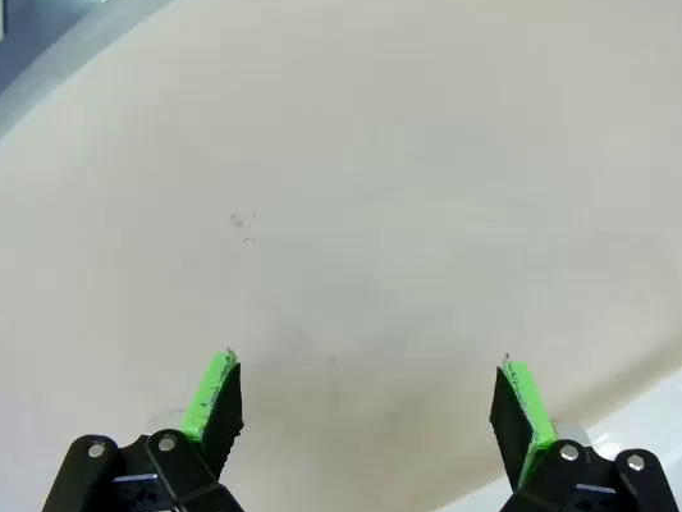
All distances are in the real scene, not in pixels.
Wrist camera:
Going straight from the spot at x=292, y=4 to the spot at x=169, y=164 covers 12.7 centimetres.
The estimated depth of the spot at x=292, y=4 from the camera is 26.4 centimetres.
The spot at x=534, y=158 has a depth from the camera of 23.3 centimetres.
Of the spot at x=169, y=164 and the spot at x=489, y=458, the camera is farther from the spot at x=169, y=164.
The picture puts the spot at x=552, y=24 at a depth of 23.8 centimetres.
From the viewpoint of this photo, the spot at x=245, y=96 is 26.2 centimetres away.
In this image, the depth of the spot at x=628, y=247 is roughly 22.0 centimetres.
